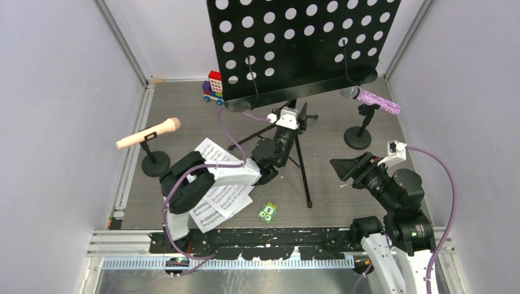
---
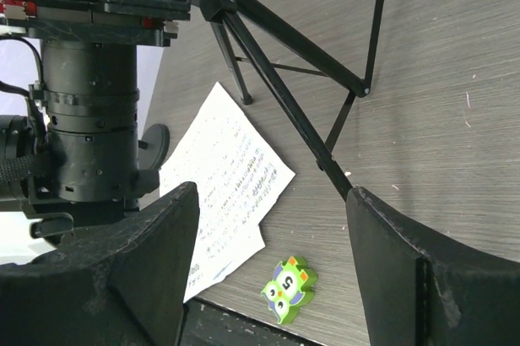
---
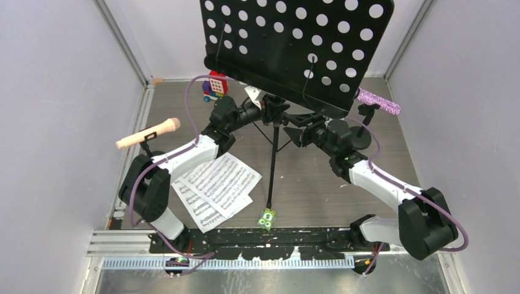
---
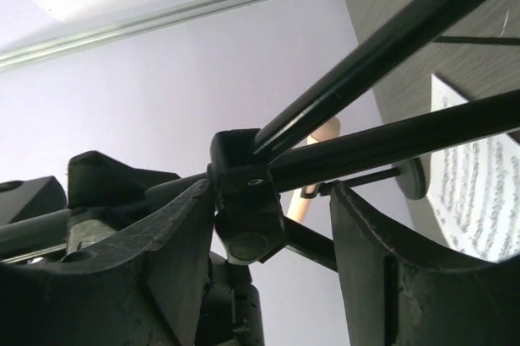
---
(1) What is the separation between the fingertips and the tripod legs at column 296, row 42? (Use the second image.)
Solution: 23.0 cm
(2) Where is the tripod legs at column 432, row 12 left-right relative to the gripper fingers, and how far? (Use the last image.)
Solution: right: 4.6 cm
